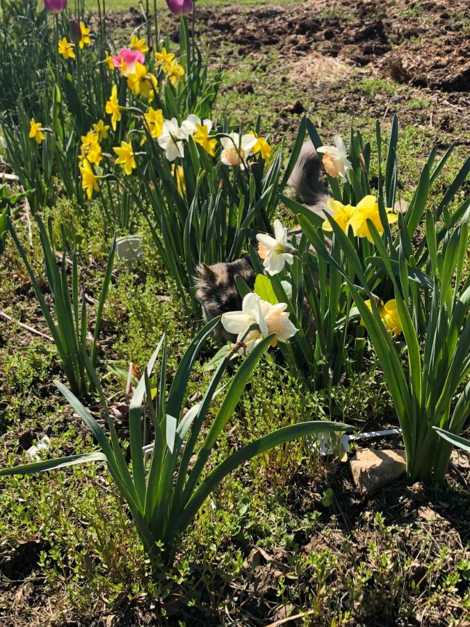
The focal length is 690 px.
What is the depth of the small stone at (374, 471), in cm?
183.6
